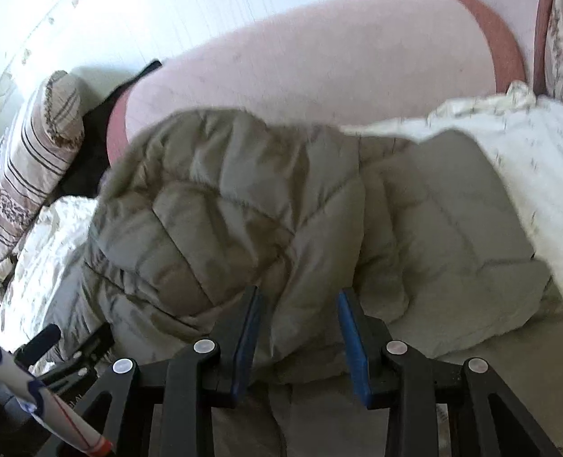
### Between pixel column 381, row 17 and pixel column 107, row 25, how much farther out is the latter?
Around 6.4 in.

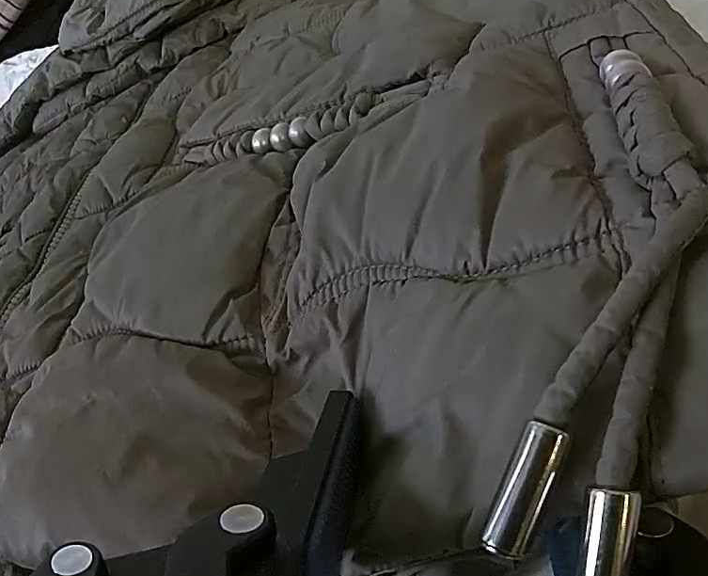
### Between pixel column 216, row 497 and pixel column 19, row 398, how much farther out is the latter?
Around 2.1 in.

